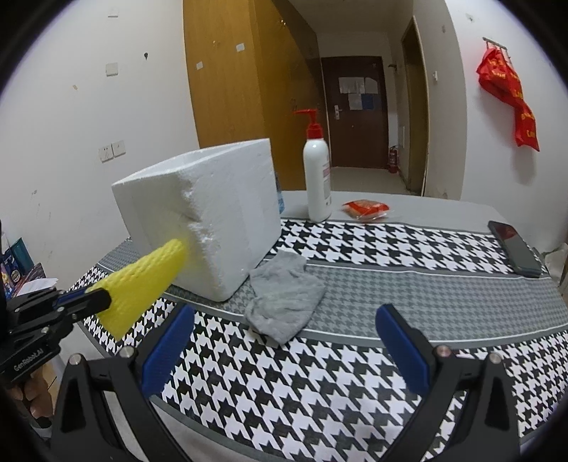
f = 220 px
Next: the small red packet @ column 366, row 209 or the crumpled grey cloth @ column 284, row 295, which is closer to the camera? The crumpled grey cloth.
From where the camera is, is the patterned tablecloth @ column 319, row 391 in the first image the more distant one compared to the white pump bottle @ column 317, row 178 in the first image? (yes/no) No.
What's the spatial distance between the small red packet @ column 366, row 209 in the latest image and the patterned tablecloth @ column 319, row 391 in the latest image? 30.5 centimeters.
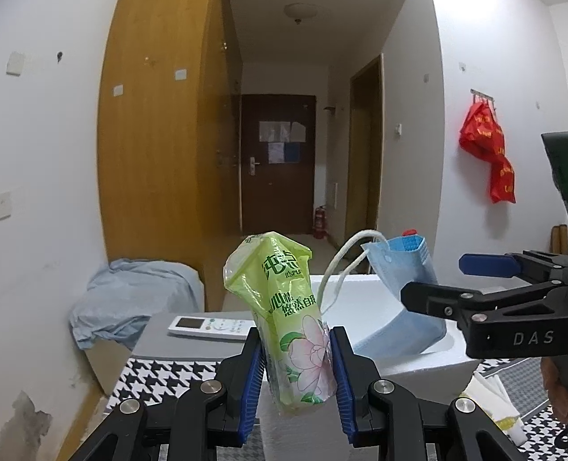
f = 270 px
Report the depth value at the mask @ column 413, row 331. 17.0 centimeters.
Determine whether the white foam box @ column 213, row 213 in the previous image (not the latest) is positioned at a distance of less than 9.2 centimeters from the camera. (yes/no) No.
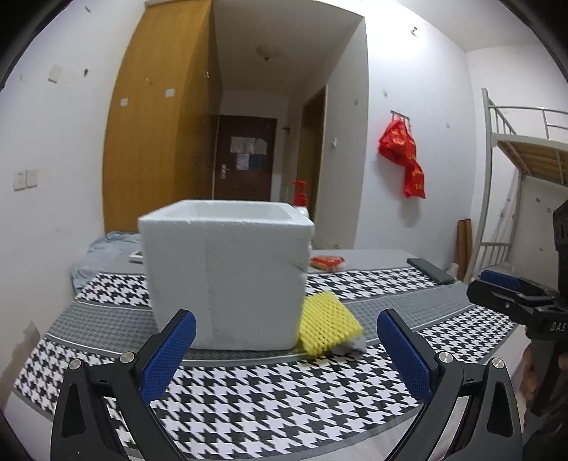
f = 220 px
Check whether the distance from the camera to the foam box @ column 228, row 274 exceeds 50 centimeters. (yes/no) No.
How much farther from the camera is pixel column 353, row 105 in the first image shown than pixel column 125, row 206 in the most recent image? 179.1 centimeters.
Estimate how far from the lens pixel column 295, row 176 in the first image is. 195.7 centimeters.
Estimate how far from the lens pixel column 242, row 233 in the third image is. 19.8 centimeters.
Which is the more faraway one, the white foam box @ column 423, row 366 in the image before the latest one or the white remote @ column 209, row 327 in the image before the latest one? The white remote.
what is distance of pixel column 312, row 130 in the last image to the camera 260.3 centimeters.
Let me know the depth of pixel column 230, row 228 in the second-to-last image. 261.9 centimeters.
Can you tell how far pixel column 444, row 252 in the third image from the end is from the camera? 26.6 centimeters.
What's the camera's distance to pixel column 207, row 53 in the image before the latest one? 125.3 centimeters.
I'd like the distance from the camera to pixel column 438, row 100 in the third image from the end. 105.6 centimeters.
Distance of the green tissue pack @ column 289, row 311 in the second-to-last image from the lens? 9.6 centimeters.
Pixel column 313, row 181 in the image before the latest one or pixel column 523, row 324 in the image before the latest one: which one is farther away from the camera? Pixel column 313, row 181 in the image before the latest one.
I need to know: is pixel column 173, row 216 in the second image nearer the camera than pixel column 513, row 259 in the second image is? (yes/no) No.
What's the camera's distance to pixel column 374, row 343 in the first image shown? 17.5 centimeters.
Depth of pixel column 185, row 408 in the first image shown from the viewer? 13.4 centimeters.
